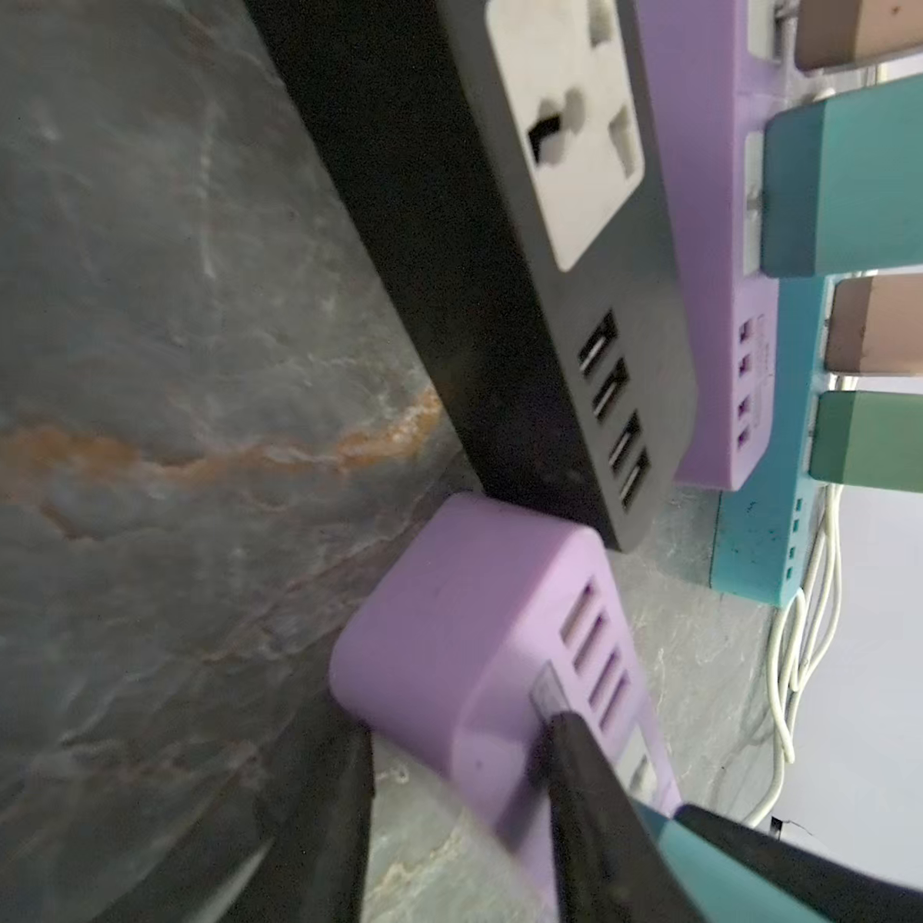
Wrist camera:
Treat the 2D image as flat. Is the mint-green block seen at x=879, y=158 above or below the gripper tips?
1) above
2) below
1
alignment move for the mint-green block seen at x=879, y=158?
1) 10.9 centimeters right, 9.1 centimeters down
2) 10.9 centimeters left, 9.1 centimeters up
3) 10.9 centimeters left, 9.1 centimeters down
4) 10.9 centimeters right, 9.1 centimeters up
4
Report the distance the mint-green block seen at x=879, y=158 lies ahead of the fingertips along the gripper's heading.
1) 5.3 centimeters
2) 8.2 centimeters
2
